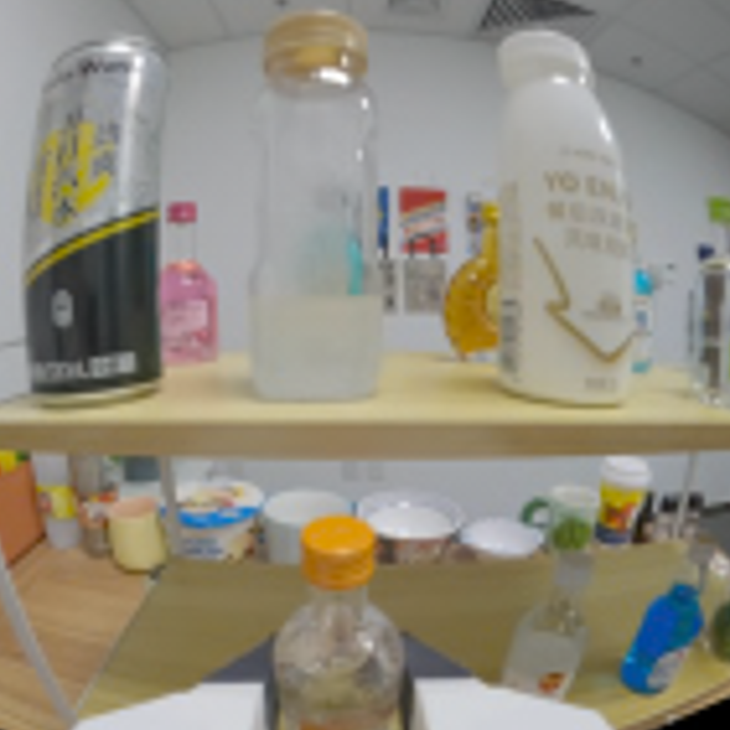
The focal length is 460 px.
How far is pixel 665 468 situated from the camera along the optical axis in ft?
6.90

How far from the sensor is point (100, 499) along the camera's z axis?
1.813 ft

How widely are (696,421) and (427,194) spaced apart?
193.7 centimetres

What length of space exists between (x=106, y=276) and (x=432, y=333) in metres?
1.87

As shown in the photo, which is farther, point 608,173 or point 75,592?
point 75,592

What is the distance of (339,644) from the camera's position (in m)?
0.09

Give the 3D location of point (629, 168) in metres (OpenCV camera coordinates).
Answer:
(1.401, -1.082, 1.906)

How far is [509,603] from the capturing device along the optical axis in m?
0.28

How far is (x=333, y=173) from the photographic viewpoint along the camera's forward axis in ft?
0.43

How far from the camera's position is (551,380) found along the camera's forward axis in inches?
5.56

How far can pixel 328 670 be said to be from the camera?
8.8 cm

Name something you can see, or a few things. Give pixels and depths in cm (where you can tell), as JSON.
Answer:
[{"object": "pink bottle", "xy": [194, 313], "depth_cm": 24.2}, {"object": "blue bottle", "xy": [660, 629], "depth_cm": 17.0}, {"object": "orange cap", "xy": [339, 556], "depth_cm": 8.7}, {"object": "small orange bottle", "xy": [478, 287], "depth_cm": 24.8}, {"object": "tall white bottle", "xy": [572, 230], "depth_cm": 13.2}, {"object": "small clear bottle", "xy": [551, 644]}]

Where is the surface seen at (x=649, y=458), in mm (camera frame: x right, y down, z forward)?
(1581, 452, 2091)

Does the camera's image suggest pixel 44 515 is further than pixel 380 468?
No

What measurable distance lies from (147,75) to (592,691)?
36.7cm

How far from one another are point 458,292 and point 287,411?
0.15m

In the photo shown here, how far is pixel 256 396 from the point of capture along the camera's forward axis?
5.93 inches

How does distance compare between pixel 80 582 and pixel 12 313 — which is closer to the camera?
pixel 80 582
